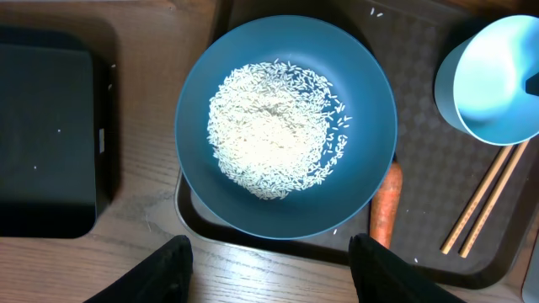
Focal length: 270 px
### Sideways move to line up with the carrot, please. Measure in inches.
right: 4.8

### The black tray at [410, 36], relative to the gripper: left side or right side?
right

### how much do we shift the wrist sideways to center the fingers on the blue bowl at [298, 39]
Measure in inches.
right: 1.0

### From this vantage point, how far off is the black tray at [410, 36] in inches? Leave out the unit.
11.3

### What is the remaining forward travel for the fingers to reach the blue bowl at [298, 39] in inches? Leave out the unit.
8.2

